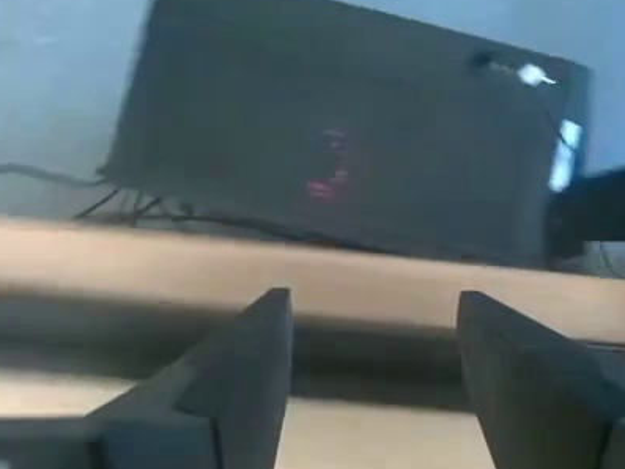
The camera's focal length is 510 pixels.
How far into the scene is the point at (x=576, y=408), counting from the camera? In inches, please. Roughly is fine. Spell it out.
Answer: Three inches
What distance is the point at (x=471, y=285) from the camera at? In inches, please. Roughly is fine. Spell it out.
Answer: Six inches
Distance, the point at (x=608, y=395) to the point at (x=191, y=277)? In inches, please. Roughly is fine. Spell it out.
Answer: Five inches
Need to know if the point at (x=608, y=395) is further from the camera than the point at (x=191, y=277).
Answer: No
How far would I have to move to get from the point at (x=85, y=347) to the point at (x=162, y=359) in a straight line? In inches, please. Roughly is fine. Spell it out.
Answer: One inch
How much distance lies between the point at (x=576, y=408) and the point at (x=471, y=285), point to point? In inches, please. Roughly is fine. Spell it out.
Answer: Three inches
